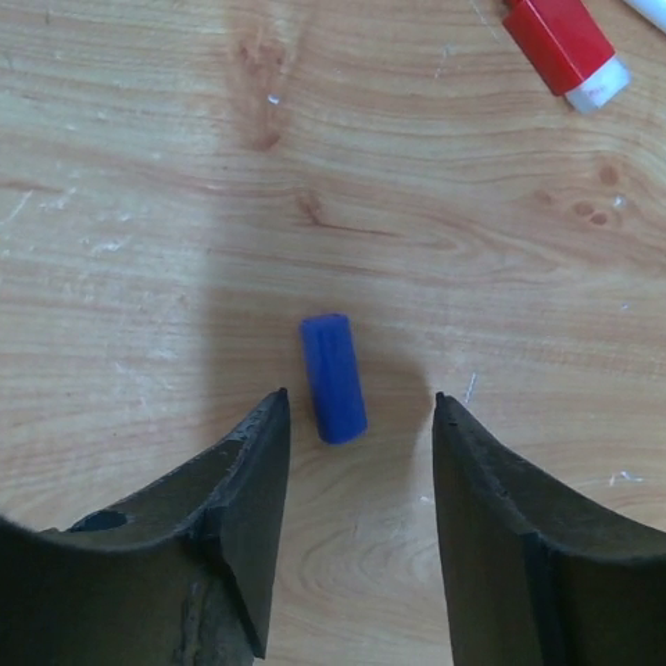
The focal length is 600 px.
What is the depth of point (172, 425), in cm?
15.0
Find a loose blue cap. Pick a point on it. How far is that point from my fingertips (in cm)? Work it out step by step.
Where the fingertips would meet: pixel (361, 409), depth ≈ 14.9 cm
Loose blue cap: pixel (333, 378), depth ≈ 14.6 cm
Ahead = object depth - fingertip depth = 14.6 - 14.9 = -0.3 cm
Right of the fingertips ≈ -0.7 cm
Down from the fingertips ≈ -0.8 cm
Straight-line distance = sqrt(ahead^2 + right^2 + down^2) = sqrt((-0.3)^2 + (-0.7)^2 + (-0.8)^2) = 1.1 cm
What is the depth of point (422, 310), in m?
0.155
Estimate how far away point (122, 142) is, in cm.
13.7
